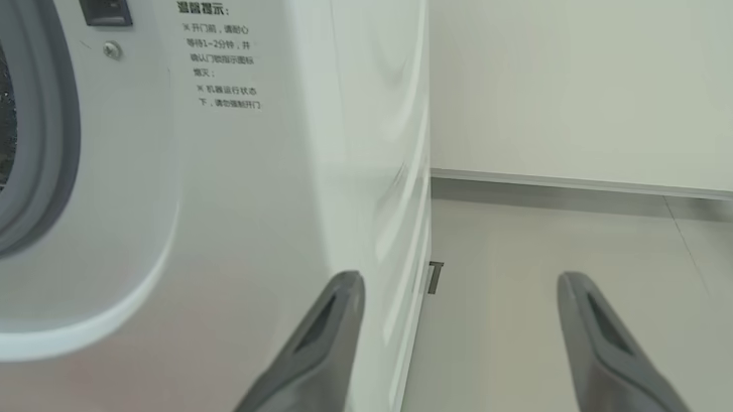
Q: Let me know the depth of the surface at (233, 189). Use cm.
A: Along the camera's viewing axis, the surface at (233, 189) is 26.6 cm out.
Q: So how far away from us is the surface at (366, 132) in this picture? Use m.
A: In this image, the depth of the surface at (366, 132) is roughly 0.352 m.
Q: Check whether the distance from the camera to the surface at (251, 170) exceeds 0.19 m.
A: yep
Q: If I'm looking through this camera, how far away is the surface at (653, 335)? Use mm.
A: From where the picture was taken, the surface at (653, 335) is about 631 mm away.
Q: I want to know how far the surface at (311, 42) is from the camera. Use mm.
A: The surface at (311, 42) has a depth from the camera of 237 mm.
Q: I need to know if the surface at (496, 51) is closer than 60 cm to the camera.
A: nope
